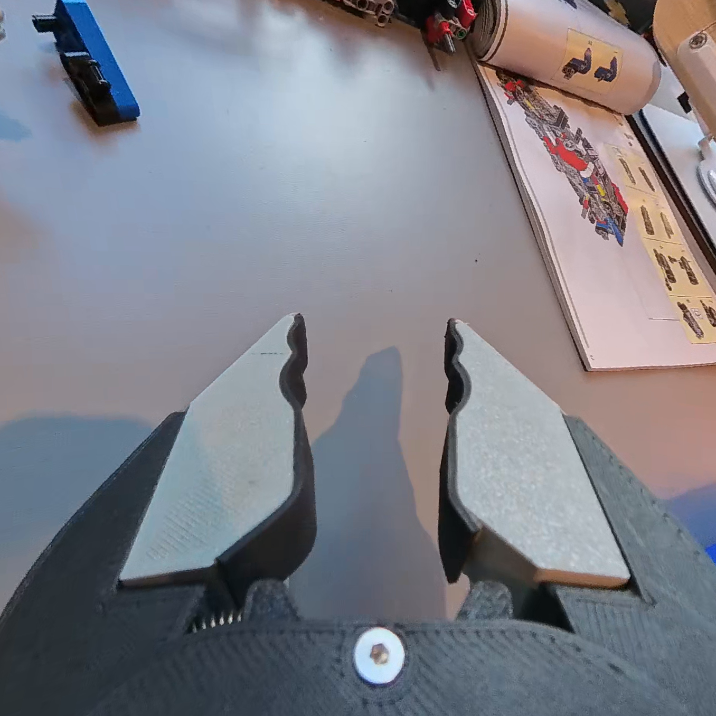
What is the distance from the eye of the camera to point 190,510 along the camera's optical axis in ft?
0.237

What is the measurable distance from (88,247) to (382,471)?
0.422 feet

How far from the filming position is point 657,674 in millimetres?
50

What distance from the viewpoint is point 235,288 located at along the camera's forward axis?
0.165 metres

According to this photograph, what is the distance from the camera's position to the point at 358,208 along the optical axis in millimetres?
209

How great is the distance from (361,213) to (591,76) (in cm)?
27.7

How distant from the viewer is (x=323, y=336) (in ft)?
0.568

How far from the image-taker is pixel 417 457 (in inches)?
6.71

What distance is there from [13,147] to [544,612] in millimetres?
201

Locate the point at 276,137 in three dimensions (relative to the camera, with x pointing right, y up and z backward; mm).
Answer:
(-37, 104, -203)

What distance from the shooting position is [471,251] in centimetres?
23.3

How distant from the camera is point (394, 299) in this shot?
7.74 inches

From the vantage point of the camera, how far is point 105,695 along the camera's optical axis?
0.047 meters

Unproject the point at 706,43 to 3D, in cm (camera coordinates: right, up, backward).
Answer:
(27.8, 25.0, -32.7)

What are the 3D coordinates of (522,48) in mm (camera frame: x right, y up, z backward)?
(120, 224, -304)

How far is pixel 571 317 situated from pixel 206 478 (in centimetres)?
23.0
